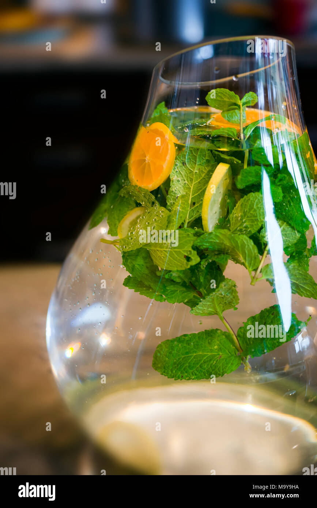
estimated 3D distance, the orange slice at <254, 118> to the lemon slice at <216, 196>	7.4 cm
range to the orange slice at <254, 118>	55.5 cm
the mint stem at <236, 342> distance from lens	53.5 cm
the glass rim at <213, 43> camera range	57.1 cm
the green mint leaves at <222, 346> observed depth	53.4 cm
the point at <168, 177> range from camera	55.3 cm
